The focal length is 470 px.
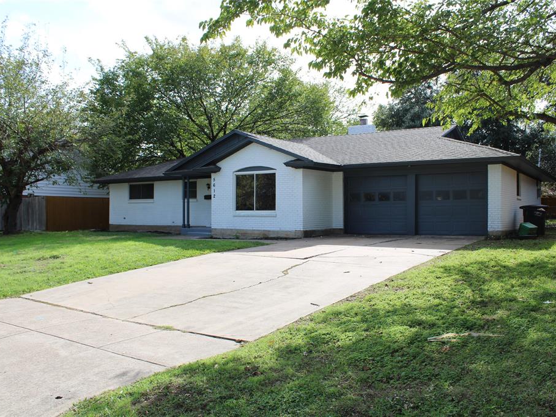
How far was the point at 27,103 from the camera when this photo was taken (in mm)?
19820

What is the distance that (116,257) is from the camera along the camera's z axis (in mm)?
11839

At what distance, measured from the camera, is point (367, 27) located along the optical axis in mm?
7446

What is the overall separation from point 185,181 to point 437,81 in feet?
42.7

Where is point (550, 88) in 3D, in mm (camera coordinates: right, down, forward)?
(6886, -3018, 11695)

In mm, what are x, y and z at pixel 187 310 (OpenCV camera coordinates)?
(-1339, 1508, 6933)

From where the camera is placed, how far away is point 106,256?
12.1m

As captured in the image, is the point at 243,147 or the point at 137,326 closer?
the point at 137,326

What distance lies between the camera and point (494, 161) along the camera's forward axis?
14.4m

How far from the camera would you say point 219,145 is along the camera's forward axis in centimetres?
1877

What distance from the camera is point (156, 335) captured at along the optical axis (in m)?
5.77

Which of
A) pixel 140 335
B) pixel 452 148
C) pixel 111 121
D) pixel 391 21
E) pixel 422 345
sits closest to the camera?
pixel 422 345

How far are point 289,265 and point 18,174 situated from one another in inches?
623

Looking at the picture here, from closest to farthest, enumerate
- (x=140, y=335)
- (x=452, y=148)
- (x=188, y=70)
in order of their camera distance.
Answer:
(x=140, y=335) → (x=452, y=148) → (x=188, y=70)

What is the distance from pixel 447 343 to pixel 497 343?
1.46ft

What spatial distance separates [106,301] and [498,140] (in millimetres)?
25870

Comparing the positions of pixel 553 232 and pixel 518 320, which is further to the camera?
pixel 553 232

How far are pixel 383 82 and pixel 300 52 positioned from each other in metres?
1.72

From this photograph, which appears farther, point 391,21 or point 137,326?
point 391,21

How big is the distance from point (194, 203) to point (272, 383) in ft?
58.1

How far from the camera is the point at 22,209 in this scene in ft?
83.5

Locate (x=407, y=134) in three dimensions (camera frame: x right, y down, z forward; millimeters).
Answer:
(5537, -3187, 19956)

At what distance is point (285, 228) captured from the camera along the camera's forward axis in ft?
54.2
